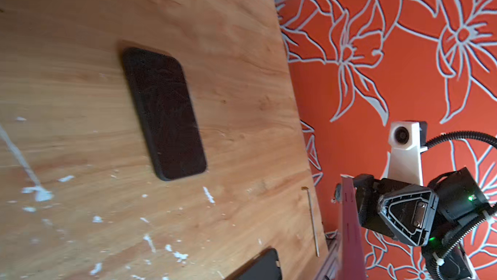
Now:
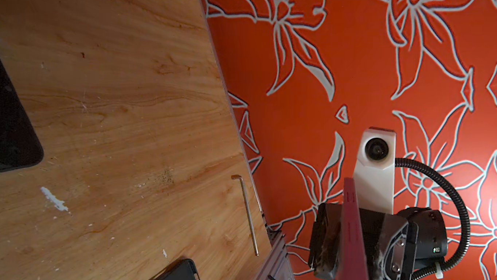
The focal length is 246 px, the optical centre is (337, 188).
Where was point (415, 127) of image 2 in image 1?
[463, 148]
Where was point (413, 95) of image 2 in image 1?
[461, 119]
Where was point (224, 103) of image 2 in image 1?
[298, 129]
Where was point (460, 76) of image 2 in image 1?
out of view
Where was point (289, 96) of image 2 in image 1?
[349, 122]
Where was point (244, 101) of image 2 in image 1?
[311, 127]
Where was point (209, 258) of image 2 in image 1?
[286, 251]
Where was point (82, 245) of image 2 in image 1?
[219, 227]
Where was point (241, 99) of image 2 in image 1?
[309, 125]
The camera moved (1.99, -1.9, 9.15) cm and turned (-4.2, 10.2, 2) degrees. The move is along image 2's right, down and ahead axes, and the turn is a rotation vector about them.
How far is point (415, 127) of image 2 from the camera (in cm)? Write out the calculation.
In image 1: (463, 148)
Lens distortion: small
Without the rotation = (463, 148) rotated by (4.2, -10.2, -2) degrees = (412, 129)
Shift in x = 412 - 415 = -3 px, too small to triangulate
Depth by eye ~ 62.5 cm
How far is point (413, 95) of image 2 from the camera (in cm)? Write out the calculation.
In image 1: (461, 119)
Lens distortion: small, but non-square pixels can throw off triangulation
Depth by eye ~ 60.1 cm
